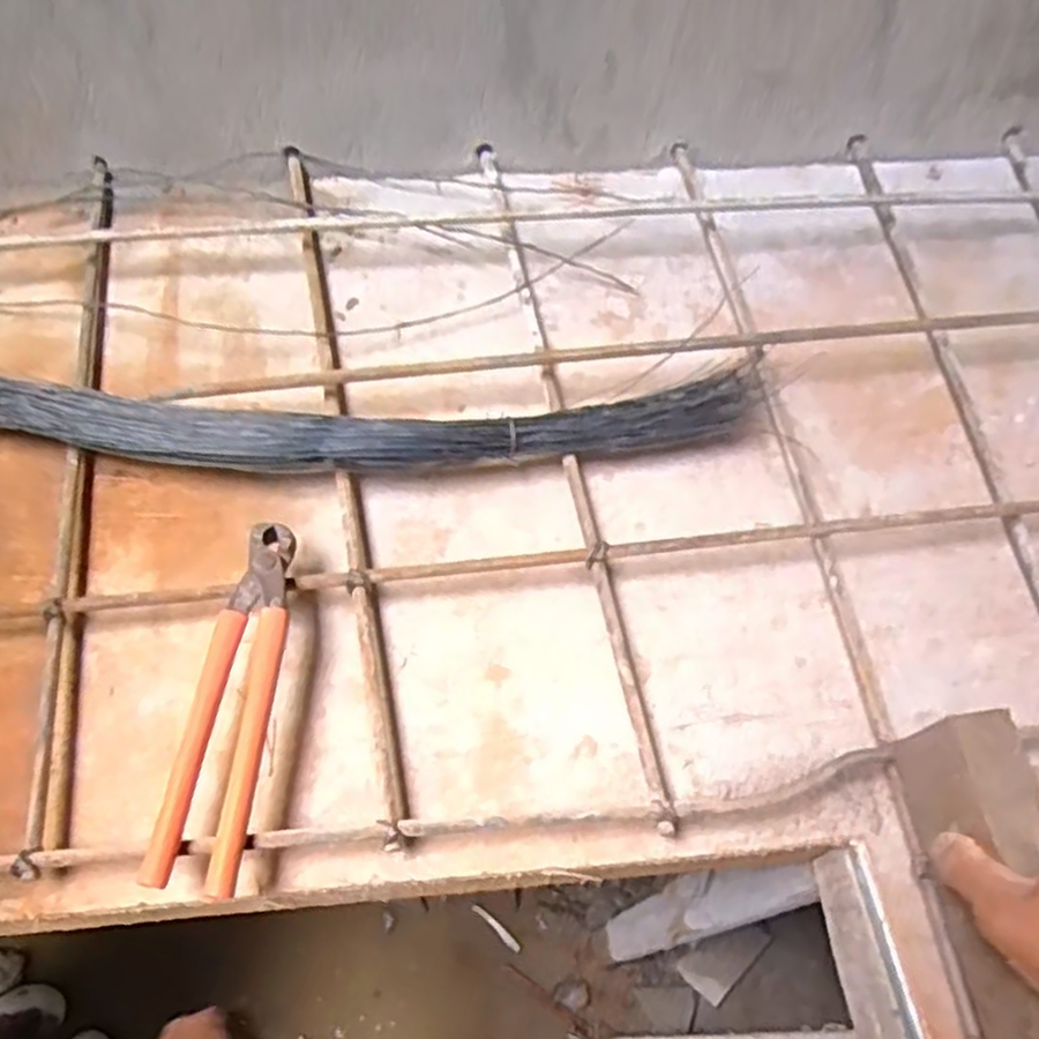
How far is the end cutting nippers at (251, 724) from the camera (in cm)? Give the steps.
Edges: (287, 526), (204, 891)
Real size ~ 21.8 cm
Size in the image = sqrt((287 - 204)**2 + (891 - 526)**2) = 374 px
Focal length ~ 860 px
Distance = focal length * real size / size in the image = 860 * 21.8 / 374 = 50.1 cm
